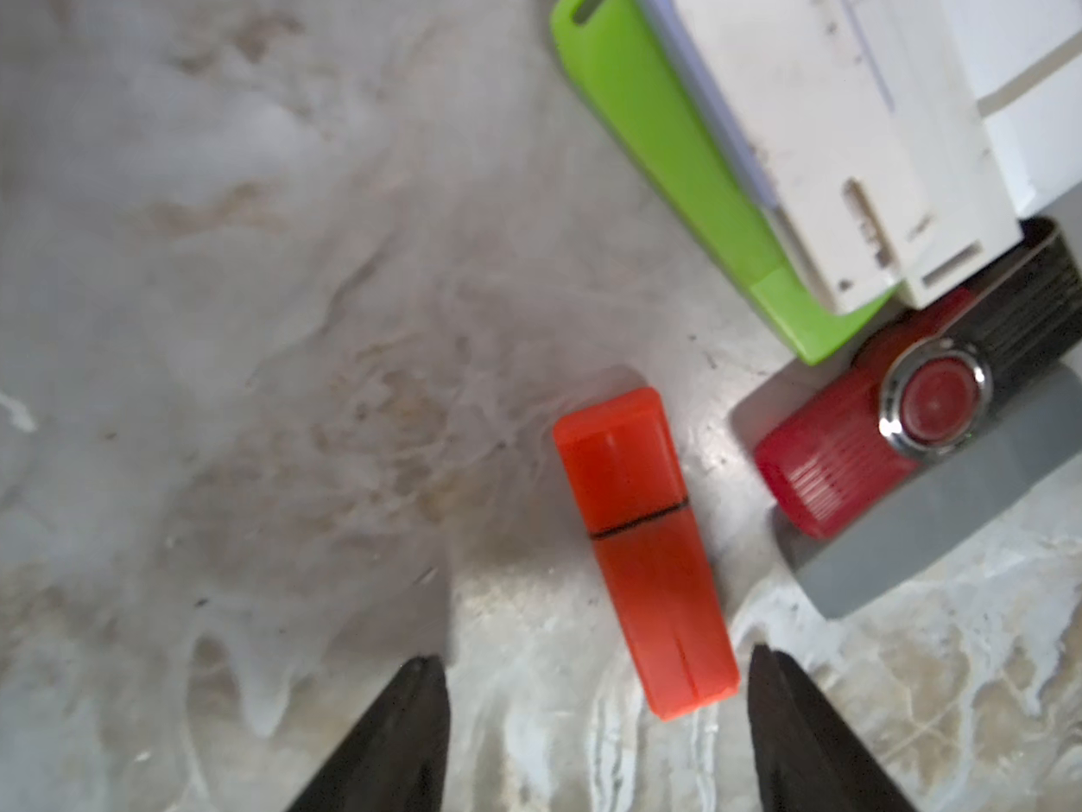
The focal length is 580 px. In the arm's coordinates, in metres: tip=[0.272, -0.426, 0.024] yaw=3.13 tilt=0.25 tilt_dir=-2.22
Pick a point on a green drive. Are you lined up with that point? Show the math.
Green drive: at (644, 130)
Where the gripper would land: (599, 658)
Error right in the image ≈ 0.004 m
Error up in the image ≈ 0.079 m
Image right, in the arm's axes = (cos(yaw), sin(yaw)) = (cos(3.13), sin(3.13)) = (-1.000, 0.012)
Image up, in the arm's axes = (-sin(yaw), cos(yaw)) = (-0.012, -1.000)
Move = error right · image right + error up · image up = 0.004 · (-1.000, 0.012) + 0.079 · (-0.012, -1.000) = (-0.005, -0.079) m
New position = tip + move = (0.272, -0.426) + (-0.005, -0.079) = (0.267, -0.505) m
Length of the move = √((-0.005)² + (-0.079)²) = 0.079 m
Lined up (within 0.02 m)? 0.079 ≥ 0.02, so no
